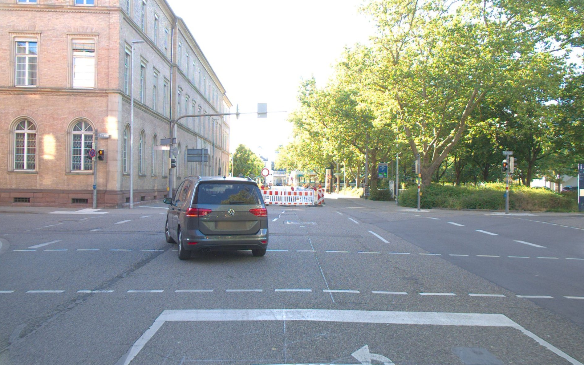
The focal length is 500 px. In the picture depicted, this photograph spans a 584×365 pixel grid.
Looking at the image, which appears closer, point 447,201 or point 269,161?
point 447,201

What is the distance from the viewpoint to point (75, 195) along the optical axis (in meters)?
26.4

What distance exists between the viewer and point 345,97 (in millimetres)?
48297

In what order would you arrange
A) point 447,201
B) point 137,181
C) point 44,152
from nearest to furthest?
point 44,152
point 137,181
point 447,201

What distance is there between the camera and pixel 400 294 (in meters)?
6.89

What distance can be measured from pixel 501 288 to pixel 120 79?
77.9 feet

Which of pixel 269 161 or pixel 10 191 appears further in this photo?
pixel 269 161

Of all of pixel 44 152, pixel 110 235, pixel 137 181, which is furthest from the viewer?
pixel 137 181

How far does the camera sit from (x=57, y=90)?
26404 millimetres

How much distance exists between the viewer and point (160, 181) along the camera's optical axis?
35845mm

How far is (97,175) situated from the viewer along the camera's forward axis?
86.7 feet

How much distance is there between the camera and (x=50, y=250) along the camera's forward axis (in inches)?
440

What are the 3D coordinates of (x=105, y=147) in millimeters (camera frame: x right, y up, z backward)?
(-9917, 1769, -26548)

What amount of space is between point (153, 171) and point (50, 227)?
18.8 metres

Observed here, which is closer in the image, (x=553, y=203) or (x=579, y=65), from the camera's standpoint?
(x=553, y=203)

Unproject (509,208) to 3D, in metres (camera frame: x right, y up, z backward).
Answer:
(13.07, -1.52, -29.83)

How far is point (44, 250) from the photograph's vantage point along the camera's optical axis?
11.2 m

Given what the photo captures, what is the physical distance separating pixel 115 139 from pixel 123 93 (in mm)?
2390

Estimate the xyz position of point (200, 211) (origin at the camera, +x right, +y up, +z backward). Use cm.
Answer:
(-166, -50, -913)

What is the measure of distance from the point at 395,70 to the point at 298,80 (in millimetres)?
24161

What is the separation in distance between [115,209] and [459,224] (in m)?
17.3

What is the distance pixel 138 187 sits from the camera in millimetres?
30383

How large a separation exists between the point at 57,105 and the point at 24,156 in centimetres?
311
